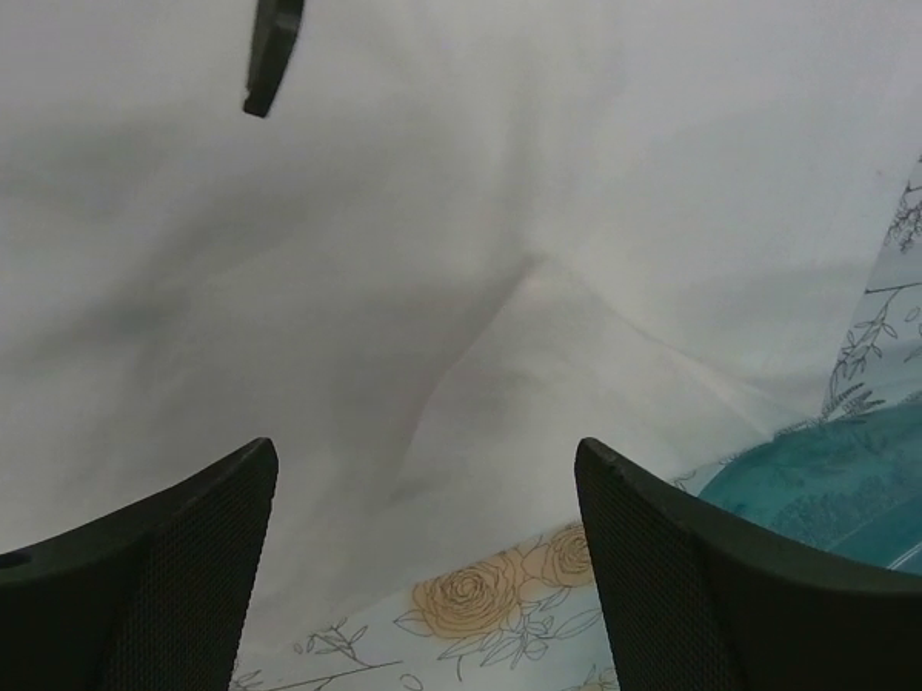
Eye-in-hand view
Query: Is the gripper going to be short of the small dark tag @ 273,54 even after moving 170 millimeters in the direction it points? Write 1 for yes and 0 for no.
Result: 0
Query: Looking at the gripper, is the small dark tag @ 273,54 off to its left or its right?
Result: left
